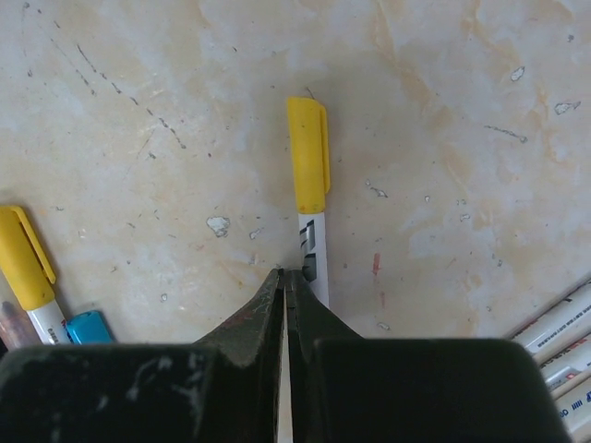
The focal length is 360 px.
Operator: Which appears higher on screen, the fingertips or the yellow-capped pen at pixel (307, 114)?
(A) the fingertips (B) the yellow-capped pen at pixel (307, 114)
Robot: (B) the yellow-capped pen at pixel (307, 114)
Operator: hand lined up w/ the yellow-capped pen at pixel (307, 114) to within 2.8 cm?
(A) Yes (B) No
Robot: (B) No
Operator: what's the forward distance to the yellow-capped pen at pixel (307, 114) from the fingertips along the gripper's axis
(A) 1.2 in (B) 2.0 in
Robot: (A) 1.2 in
